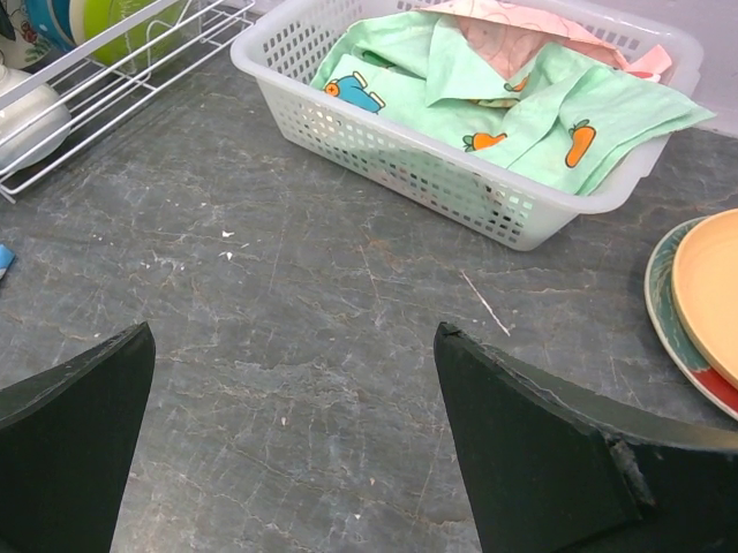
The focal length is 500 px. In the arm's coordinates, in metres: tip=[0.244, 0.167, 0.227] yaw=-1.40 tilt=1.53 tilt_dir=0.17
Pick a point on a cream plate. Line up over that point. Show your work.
Cream plate: at (730, 270)
Spot straight below the gripper: (311, 502)
Gap right in the image ≈ 0.334 m
Gap up in the image ≈ 0.163 m
Image right, in the arm's axes = (cos(yaw), sin(yaw)) = (cos(-1.40), sin(-1.40)) = (0.170, -0.985)
Image up, in the arm's axes = (-sin(yaw), cos(yaw)) = (0.985, 0.170)
Move = gap right × image right + gap up × image up = 0.334 × (0.170, -0.985) + 0.163 × (0.985, 0.170) = (0.217, -0.301) m
New position = tip + move = (0.244, 0.167) + (0.217, -0.301) = (0.461, -0.134) m
Distance to move = √(0.217² + (-0.301)²) = 0.371 m
Lined up already (within 0.02 m)? 0.371 ≥ 0.02, so no
